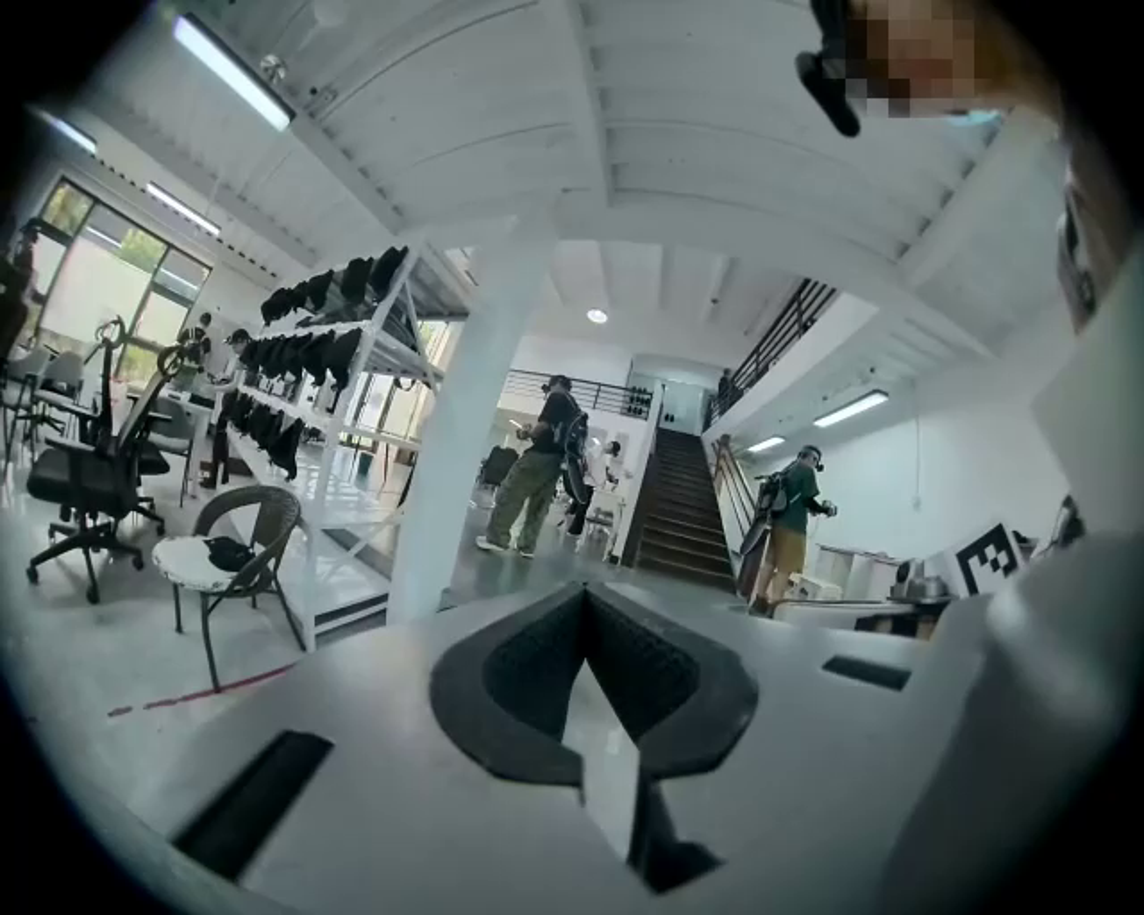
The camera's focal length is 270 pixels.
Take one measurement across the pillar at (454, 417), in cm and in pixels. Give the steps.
Actual span ~ 30.5 cm
Edge pixels: (431, 410), (489, 427)
Apparent span = sqrt((489 - 431)**2 + (427 - 410)**2) = 60 px
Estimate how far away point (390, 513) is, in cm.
119.2
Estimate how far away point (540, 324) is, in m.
7.806
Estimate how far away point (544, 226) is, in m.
1.389
